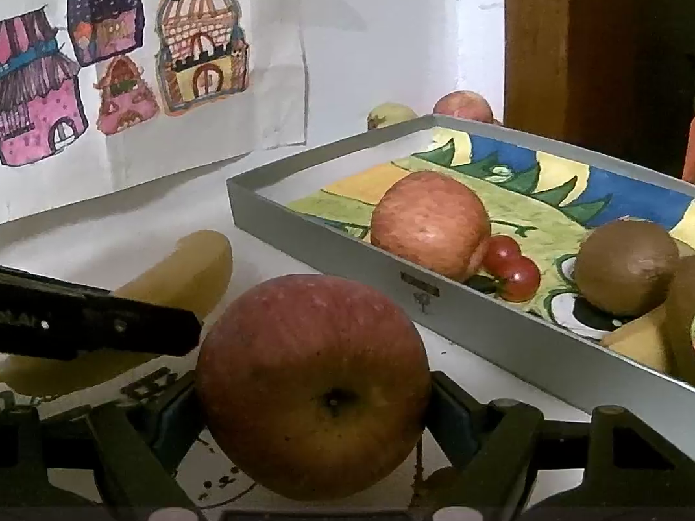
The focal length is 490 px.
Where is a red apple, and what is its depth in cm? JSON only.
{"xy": [314, 387], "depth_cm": 10.7}
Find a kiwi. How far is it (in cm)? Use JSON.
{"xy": [629, 264], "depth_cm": 19.7}
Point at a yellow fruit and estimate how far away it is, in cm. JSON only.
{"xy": [635, 342], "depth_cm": 17.1}
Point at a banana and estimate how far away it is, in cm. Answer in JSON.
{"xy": [187, 270], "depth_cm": 20.4}
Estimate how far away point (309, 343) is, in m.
0.108
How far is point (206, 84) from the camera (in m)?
0.368
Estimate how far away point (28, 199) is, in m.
0.315
